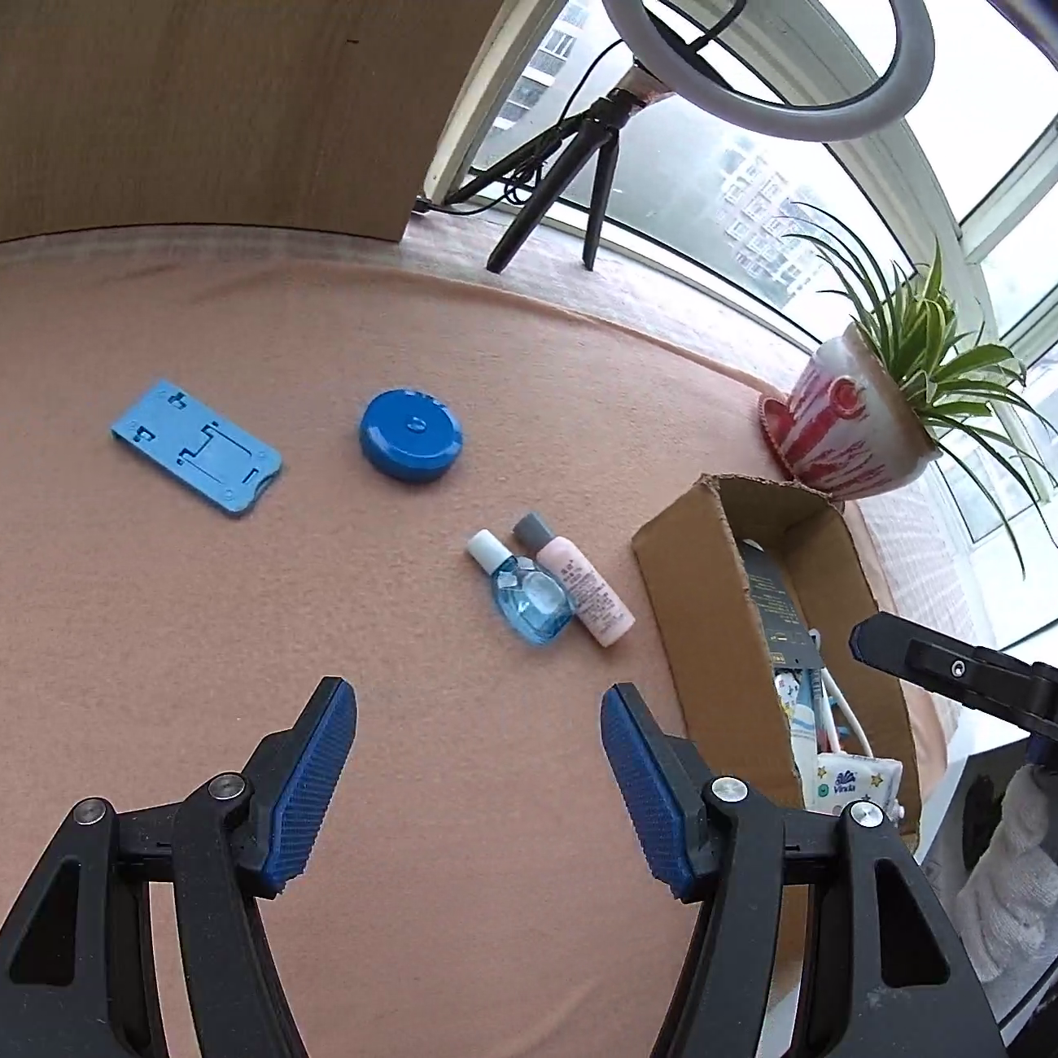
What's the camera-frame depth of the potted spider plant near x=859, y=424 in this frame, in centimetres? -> 32.7 centimetres
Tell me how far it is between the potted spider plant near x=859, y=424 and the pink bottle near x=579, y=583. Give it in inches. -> 12.6 inches
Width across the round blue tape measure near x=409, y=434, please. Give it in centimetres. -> 4.9 centimetres
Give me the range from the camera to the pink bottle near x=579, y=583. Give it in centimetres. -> 22.4 centimetres
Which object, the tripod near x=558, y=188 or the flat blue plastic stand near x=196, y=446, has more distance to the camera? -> the tripod
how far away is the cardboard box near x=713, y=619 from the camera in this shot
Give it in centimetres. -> 21.7 centimetres
